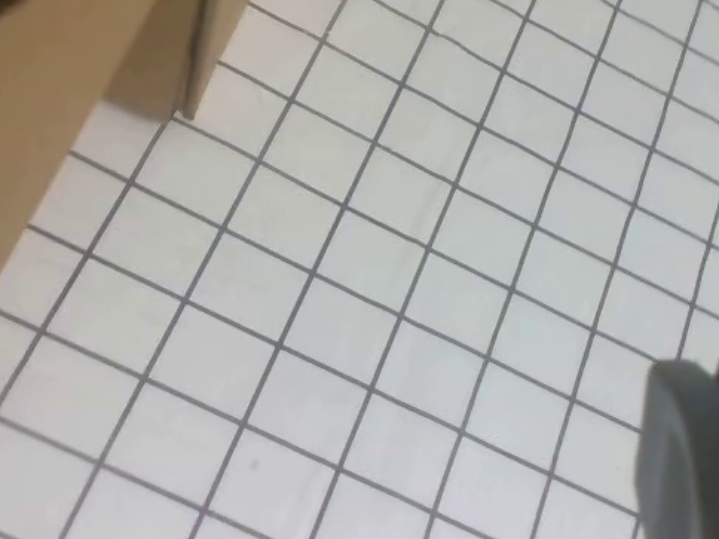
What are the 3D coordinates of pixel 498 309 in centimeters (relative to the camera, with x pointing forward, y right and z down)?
(45.9, 7.1, 2.1)

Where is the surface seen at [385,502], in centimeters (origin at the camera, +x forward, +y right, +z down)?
(41.2, 1.2, 10.7)

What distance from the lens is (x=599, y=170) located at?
504mm

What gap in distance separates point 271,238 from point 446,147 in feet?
0.367

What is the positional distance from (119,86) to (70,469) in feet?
0.579

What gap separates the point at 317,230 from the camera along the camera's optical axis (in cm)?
44.8

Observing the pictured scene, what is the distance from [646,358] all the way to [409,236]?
5.53 inches

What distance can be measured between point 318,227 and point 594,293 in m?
0.152

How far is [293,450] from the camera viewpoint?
1.345 ft

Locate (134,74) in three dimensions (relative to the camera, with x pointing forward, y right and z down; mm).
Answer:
(413, -103, -90)

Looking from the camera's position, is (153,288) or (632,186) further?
(632,186)

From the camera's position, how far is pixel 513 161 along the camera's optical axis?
0.491 m

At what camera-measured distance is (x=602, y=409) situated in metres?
0.455

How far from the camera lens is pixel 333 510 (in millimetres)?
405

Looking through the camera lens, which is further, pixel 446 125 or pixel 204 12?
pixel 446 125

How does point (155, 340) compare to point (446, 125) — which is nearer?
point (155, 340)

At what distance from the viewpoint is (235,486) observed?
1.307 ft

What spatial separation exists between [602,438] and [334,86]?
22.8 cm

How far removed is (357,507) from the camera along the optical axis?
408 mm

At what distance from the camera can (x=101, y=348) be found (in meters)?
0.404

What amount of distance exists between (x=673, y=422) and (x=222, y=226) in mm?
352
